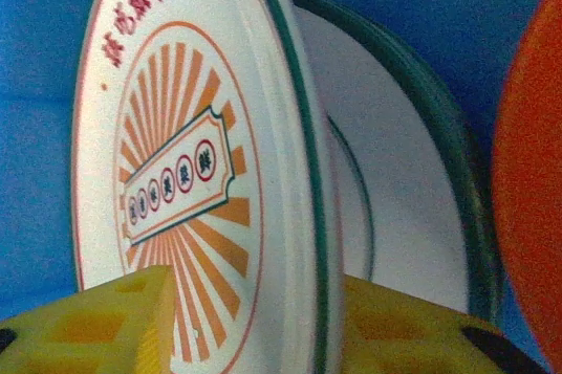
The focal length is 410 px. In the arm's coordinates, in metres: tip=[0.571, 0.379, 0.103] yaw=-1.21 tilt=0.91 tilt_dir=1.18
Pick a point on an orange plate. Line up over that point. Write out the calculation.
Orange plate: at (527, 139)
Where the gripper would land: (350, 253)
Error right in the picture ≈ 0.053 m
Error up in the picture ≈ 0.032 m
Picture right, in the arm's axes = (cos(yaw), sin(yaw)) = (cos(-1.21), sin(-1.21)) = (0.353, -0.936)
Picture up, in the arm's axes = (-sin(yaw), cos(yaw)) = (0.936, 0.353)
Move = error right × picture right + error up × picture up = 0.053 × (0.353, -0.936) + 0.032 × (0.936, 0.353) = (0.049, -0.038) m
New position = tip + move = (0.571, 0.379) + (0.049, -0.038) = (0.620, 0.341) m
Distance to move = √(0.049² + (-0.038)²) = 0.062 m
Lined up before moving (within 0.02 m)? 0.062 ≥ 0.02, so no
